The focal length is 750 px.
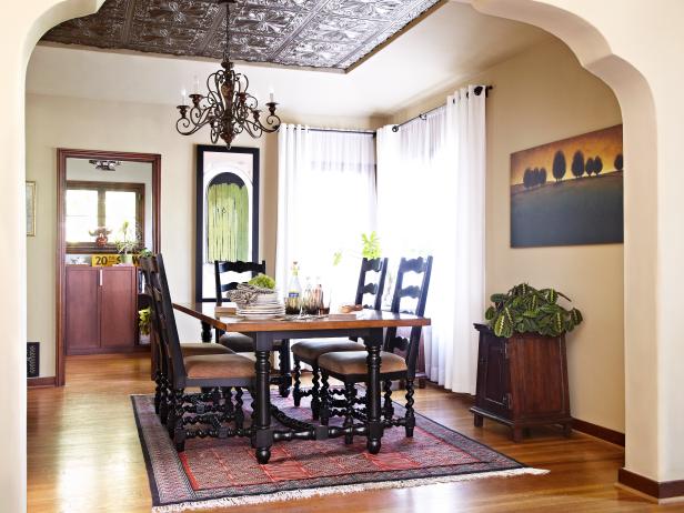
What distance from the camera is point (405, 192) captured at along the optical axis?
23.0ft

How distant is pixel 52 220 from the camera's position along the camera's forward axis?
664 centimetres

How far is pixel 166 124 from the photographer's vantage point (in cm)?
714

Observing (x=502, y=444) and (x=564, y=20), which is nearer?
(x=564, y=20)

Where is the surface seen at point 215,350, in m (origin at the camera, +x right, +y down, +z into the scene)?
(-0.81, 0.60, 4.83)

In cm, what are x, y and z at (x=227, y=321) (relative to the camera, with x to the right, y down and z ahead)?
(-58, 33, 381)

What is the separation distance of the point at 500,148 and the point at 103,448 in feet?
11.2

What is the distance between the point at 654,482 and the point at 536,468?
616mm

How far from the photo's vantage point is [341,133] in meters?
7.57

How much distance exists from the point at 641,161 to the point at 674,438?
4.26 feet

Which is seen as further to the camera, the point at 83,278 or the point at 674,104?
the point at 83,278

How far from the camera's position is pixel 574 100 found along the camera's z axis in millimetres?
4773

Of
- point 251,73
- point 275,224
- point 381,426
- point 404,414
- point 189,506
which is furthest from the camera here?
point 275,224

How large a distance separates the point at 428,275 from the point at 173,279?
3.33 m

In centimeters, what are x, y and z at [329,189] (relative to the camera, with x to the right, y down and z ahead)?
(-13, -67, 752)

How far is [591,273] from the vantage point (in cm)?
459

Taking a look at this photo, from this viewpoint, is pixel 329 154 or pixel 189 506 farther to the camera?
pixel 329 154

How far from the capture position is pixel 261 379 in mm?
3938

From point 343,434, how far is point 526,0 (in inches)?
95.4

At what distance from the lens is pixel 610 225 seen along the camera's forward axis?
14.5 feet

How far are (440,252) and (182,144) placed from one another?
2.73 meters

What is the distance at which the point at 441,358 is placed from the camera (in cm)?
626

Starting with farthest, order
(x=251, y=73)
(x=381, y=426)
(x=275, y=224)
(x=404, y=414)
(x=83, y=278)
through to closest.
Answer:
1. (x=83, y=278)
2. (x=275, y=224)
3. (x=251, y=73)
4. (x=404, y=414)
5. (x=381, y=426)
